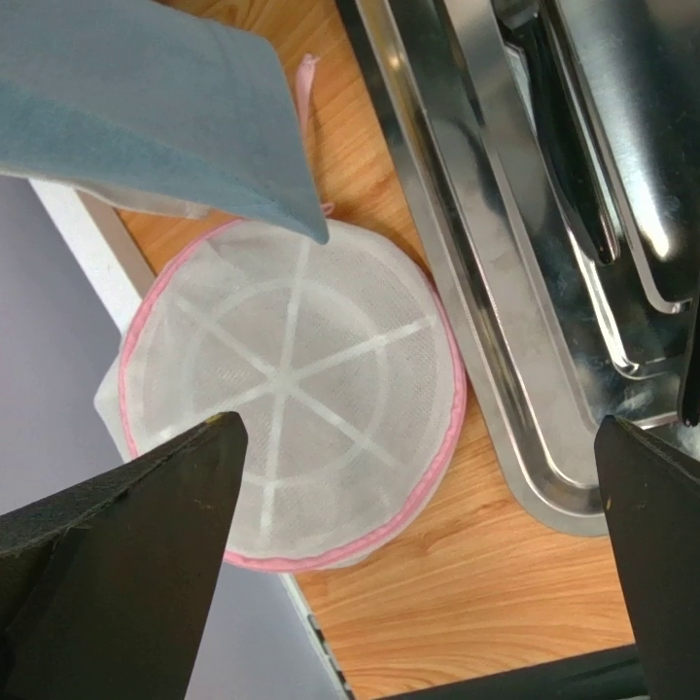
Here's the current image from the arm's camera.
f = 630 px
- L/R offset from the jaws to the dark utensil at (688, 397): Right: 110 millimeters
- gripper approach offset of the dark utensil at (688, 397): 74 millimeters
